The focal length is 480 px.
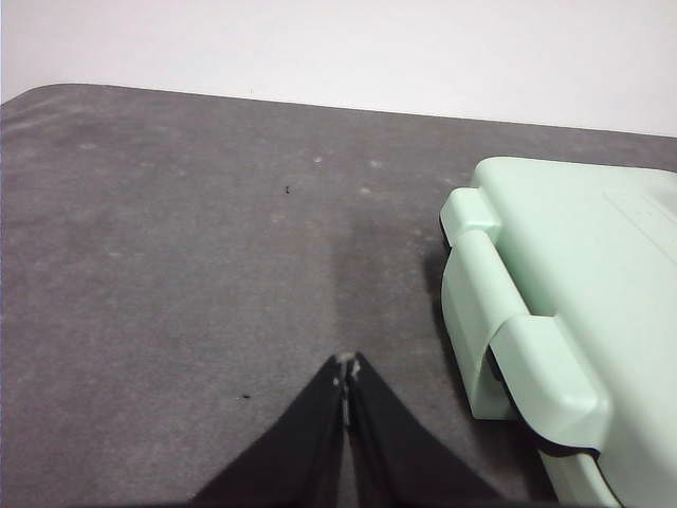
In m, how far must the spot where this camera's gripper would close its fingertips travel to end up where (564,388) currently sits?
0.10

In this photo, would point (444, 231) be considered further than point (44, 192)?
No

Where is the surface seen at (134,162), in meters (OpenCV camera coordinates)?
(-0.206, -0.090, 0.470)

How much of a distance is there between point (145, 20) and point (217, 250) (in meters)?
0.42

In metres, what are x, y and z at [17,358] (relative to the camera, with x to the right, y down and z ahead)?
(-0.176, 0.055, 0.257)

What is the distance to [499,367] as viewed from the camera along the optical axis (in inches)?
8.12

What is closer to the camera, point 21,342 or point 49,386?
point 49,386

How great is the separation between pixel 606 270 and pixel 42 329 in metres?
0.30

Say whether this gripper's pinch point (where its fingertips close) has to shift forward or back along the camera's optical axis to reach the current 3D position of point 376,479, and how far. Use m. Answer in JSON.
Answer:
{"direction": "back", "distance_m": 0.042}

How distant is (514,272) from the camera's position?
0.25 meters

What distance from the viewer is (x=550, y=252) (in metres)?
0.24

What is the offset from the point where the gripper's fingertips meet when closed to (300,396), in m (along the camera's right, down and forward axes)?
(-0.010, -0.001, -0.027)

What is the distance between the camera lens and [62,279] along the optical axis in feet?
1.03

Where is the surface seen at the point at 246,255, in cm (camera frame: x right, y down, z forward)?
(-7.4, 0.1, 35.9)

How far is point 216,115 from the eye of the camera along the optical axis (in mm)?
609

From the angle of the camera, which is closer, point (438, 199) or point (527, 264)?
point (527, 264)

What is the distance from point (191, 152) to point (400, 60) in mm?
324

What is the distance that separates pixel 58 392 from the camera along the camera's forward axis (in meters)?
0.24

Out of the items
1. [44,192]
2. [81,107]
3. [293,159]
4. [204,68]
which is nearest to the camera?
[44,192]

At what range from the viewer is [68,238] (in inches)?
13.88

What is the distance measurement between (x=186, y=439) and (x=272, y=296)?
0.372ft

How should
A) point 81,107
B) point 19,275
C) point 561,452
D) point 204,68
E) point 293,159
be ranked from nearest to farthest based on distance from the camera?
point 561,452, point 19,275, point 293,159, point 81,107, point 204,68

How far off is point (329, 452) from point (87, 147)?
493 millimetres

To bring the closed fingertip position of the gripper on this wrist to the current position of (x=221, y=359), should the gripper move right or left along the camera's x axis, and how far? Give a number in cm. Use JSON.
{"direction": "left", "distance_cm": 7.1}

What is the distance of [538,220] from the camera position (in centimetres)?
26.5

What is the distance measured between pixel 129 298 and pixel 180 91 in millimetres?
455

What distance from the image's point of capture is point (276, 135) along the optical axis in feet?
1.88
